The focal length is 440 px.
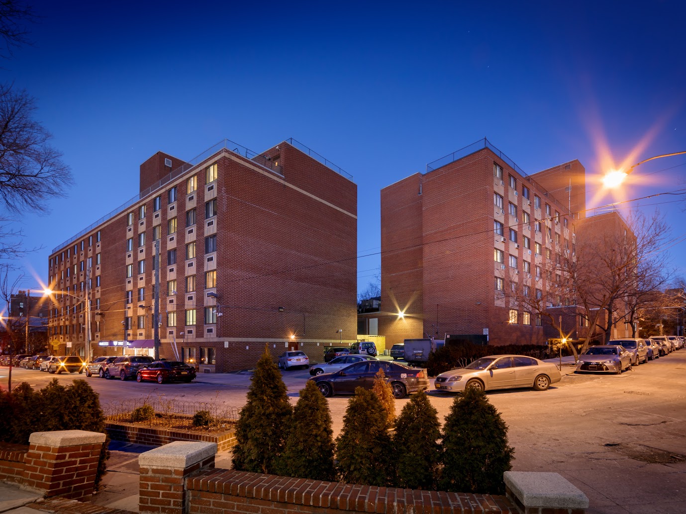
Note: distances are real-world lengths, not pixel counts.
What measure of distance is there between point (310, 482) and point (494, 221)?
39582 mm

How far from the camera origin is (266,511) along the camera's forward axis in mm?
4020

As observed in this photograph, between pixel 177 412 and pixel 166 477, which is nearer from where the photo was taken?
pixel 166 477

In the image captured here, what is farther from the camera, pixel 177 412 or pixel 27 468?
pixel 177 412

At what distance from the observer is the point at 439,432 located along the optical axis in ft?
15.4

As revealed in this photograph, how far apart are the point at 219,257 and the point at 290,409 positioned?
31431 millimetres

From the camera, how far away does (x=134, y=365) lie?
3072cm

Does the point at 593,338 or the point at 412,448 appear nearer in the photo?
the point at 412,448

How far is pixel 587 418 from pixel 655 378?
546 inches

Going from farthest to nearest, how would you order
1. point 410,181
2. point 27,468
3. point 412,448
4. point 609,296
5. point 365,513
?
point 410,181
point 609,296
point 27,468
point 412,448
point 365,513

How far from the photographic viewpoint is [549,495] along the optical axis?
3273mm

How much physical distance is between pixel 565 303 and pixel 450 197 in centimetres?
1590

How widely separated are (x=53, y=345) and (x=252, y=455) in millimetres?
72361

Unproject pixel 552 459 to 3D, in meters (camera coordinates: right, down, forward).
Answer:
(3.71, 3.59, 7.62)

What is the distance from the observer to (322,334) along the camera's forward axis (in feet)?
147

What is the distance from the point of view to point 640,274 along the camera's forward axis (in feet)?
95.5

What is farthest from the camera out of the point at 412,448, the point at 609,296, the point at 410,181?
the point at 410,181

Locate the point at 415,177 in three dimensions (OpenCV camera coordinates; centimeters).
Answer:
(871, -956, 5235)

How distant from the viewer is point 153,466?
441 centimetres

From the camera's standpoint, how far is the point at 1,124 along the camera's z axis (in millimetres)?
9133

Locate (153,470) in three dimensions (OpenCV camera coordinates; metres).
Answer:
(-1.88, 2.13, 4.42)

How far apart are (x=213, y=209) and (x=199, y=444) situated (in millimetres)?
33986

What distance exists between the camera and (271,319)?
38903 millimetres
